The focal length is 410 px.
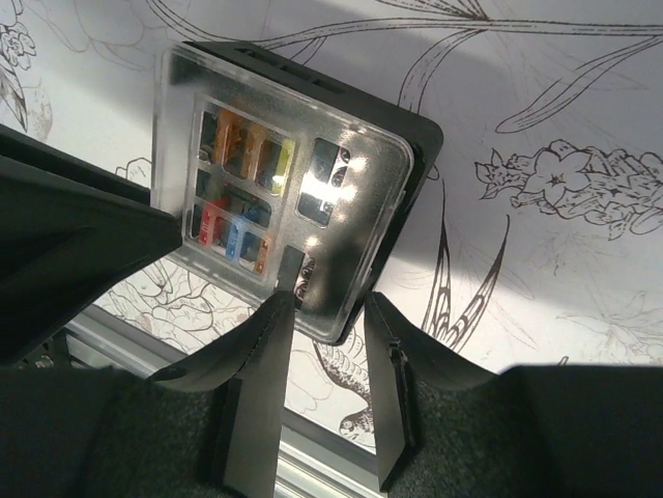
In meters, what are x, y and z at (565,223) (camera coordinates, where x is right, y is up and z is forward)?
(0.078, 0.009, 0.136)

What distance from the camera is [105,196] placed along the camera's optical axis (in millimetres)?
123

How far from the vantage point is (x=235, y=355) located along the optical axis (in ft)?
0.279

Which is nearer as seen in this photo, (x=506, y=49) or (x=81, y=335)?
(x=506, y=49)

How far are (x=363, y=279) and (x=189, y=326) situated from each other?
0.496 ft

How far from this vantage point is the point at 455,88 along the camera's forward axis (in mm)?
132

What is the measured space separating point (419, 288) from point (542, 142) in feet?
0.237

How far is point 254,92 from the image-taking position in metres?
0.119

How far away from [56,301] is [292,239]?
76 millimetres

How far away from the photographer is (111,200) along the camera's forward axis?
4.90 inches

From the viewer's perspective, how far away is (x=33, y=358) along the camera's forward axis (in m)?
0.308

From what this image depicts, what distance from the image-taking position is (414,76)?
0.135 m

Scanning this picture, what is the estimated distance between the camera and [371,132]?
11.1 centimetres

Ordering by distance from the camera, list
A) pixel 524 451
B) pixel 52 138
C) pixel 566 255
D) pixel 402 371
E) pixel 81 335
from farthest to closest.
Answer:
pixel 81 335, pixel 52 138, pixel 566 255, pixel 402 371, pixel 524 451

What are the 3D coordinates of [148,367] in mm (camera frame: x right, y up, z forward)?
(-129, -81, 281)

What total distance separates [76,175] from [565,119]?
0.528 ft

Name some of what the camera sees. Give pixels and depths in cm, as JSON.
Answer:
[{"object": "fuse box", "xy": [311, 156], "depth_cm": 12.1}]

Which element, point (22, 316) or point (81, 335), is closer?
point (22, 316)
